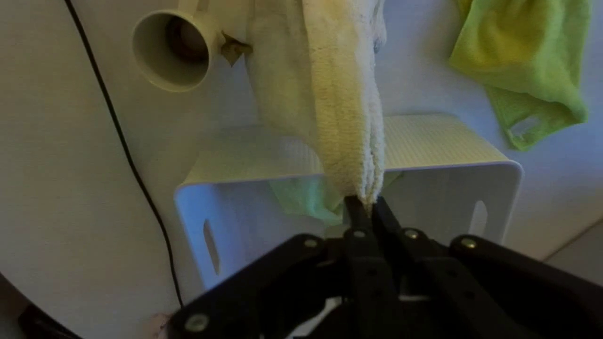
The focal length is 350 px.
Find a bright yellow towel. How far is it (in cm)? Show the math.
Location: (523, 52)
Edge pixels: (465, 75), (580, 75)
Size in the image = 580 - 465 = 115 px
Real size ≈ 14.3 cm
Distance from the camera = focal length * real size / size in the image = 350 * 14.3 / 115 = 43.5 cm
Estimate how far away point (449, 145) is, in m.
0.405
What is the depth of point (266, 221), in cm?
58.8
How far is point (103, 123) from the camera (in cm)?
51.2
